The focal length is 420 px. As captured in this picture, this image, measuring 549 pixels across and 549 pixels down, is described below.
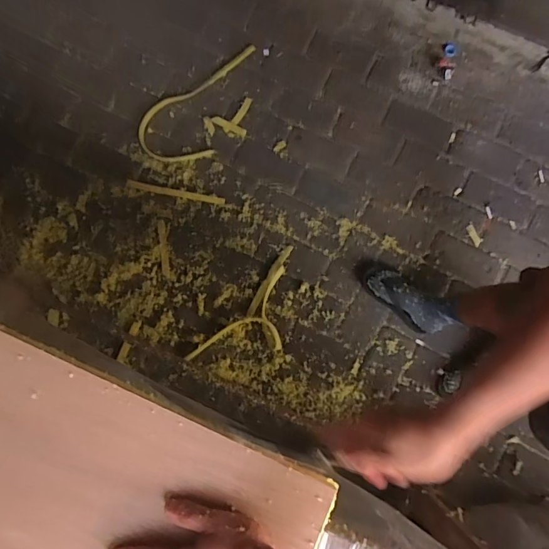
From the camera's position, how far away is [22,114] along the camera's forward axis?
126.2cm

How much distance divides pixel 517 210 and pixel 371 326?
54.7 centimetres

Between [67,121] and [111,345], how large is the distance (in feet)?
2.266

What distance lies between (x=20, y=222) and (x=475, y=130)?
1352mm

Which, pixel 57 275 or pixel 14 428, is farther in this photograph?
pixel 57 275

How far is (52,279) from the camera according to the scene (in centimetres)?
120.8

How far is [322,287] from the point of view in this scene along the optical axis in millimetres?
1215

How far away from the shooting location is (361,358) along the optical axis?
1173mm

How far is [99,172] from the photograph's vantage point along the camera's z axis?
1.244 metres

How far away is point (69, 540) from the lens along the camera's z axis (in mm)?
420

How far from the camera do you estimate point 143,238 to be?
123.3cm

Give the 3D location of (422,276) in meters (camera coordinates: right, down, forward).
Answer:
(0.425, 0.004, 1.219)

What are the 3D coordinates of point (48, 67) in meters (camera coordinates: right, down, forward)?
(-0.671, -0.613, 1.262)

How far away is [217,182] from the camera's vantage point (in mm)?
1258

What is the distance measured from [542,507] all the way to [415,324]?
54.8cm

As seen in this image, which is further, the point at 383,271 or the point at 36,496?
the point at 383,271

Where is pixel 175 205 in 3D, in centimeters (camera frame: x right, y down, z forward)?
(-29.0, -20.3, 124.7)

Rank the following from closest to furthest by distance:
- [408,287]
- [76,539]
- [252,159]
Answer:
[76,539]
[408,287]
[252,159]

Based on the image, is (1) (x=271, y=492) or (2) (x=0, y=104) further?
(2) (x=0, y=104)

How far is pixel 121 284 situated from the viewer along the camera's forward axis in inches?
47.67

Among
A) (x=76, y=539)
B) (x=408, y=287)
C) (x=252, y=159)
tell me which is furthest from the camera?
(x=252, y=159)

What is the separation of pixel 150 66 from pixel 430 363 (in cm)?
120.9

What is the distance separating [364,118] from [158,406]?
3.715 feet
